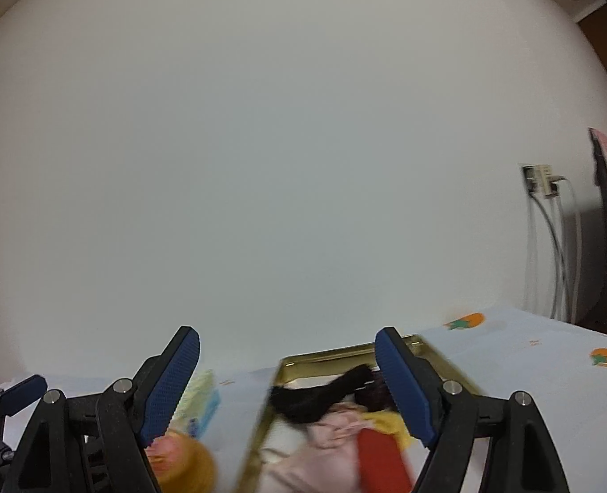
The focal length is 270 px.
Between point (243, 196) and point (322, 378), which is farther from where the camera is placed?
point (243, 196)

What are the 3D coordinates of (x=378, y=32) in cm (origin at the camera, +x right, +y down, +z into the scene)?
(18.7, -50.7, 49.4)

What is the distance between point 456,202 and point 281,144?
1.331 ft

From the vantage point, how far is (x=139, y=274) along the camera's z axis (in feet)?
1.622

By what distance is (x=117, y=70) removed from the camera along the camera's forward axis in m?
0.423

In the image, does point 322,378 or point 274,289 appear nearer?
point 322,378

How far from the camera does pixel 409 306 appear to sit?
0.565 metres

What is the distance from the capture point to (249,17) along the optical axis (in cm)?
44.6

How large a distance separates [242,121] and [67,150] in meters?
0.432

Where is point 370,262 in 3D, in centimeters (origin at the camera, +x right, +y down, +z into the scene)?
(13.5, 3.3, 54.6)

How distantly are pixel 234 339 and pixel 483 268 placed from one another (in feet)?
1.996

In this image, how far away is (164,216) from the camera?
493mm

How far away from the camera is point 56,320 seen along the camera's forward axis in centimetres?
46.6

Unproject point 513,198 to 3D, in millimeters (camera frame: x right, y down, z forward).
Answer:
(573, -131, 584)

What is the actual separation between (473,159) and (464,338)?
41.4cm

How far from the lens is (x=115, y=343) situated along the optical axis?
485mm

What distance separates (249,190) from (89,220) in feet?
1.218

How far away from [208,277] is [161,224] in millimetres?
144

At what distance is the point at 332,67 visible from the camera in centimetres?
49.6

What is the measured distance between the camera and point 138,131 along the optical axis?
0.463m

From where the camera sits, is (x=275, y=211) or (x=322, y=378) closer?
(x=322, y=378)
